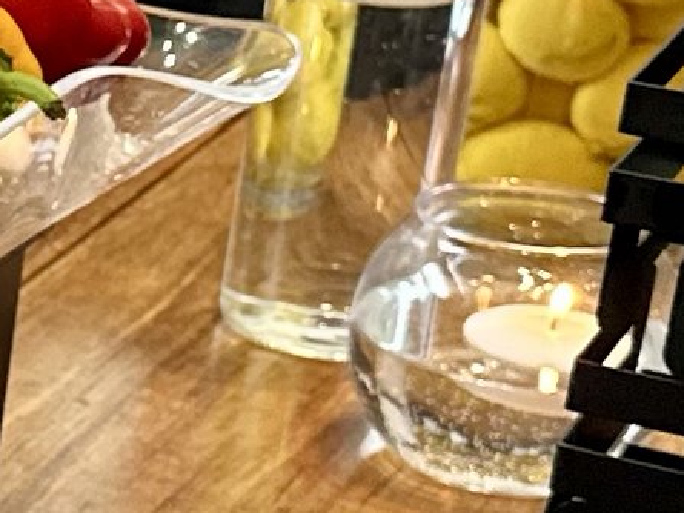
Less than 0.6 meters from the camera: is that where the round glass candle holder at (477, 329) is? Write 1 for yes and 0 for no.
0
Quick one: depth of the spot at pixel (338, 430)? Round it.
131 centimeters
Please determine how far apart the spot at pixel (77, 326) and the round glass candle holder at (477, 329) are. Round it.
18 centimeters
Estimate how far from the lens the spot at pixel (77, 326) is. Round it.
138 centimeters
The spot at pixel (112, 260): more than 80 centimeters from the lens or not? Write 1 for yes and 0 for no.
1
